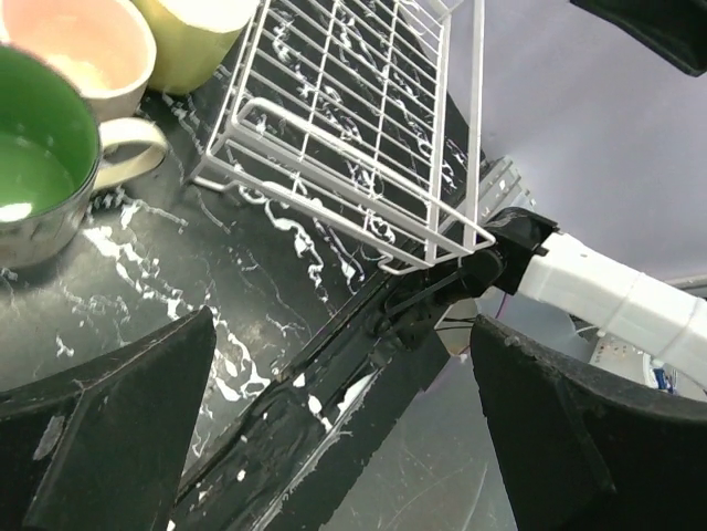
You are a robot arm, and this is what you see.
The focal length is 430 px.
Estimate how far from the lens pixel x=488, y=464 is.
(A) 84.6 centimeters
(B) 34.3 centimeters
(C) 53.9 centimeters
(C) 53.9 centimeters
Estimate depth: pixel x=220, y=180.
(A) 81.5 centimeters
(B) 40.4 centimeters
(B) 40.4 centimeters
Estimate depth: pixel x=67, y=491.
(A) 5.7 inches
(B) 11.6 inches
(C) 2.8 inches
(C) 2.8 inches
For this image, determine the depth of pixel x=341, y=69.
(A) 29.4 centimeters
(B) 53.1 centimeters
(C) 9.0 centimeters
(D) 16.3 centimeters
(B) 53.1 centimeters
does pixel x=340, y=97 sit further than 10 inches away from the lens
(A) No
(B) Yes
(B) Yes
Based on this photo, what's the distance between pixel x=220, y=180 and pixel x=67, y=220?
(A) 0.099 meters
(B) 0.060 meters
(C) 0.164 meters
(C) 0.164 meters
